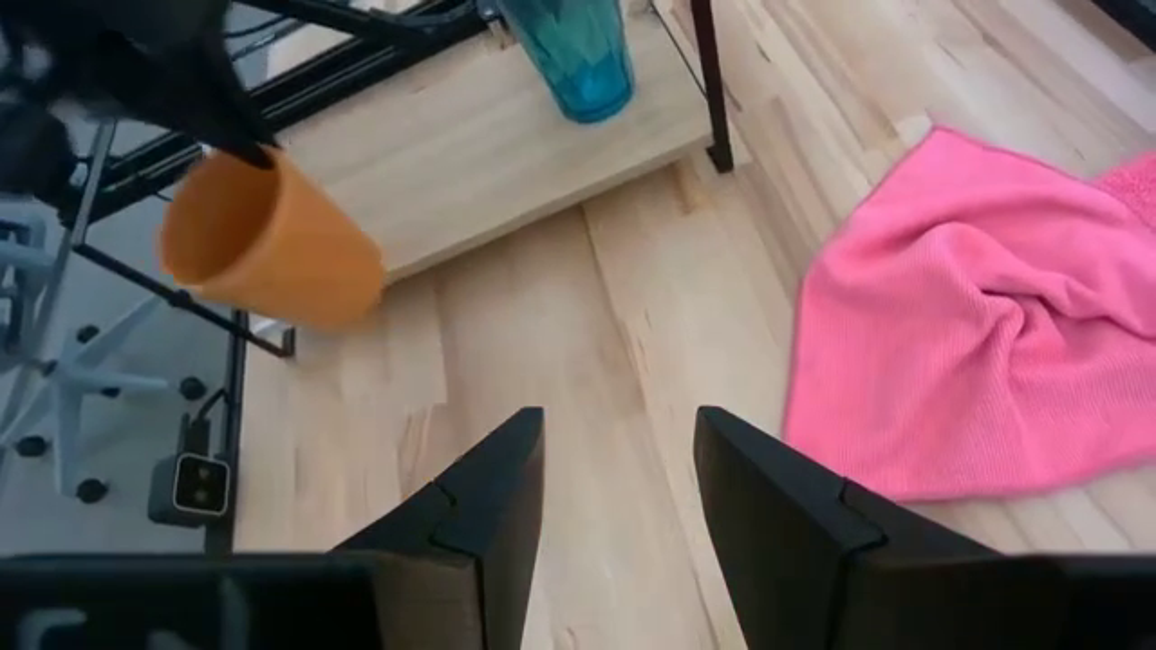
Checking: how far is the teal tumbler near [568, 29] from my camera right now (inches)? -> 15.0in
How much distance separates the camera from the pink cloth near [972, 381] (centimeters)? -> 30.8cm
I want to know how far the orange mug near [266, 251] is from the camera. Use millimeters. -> 283mm
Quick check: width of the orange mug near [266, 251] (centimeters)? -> 7.9cm
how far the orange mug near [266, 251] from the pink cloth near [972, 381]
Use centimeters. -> 36.9cm
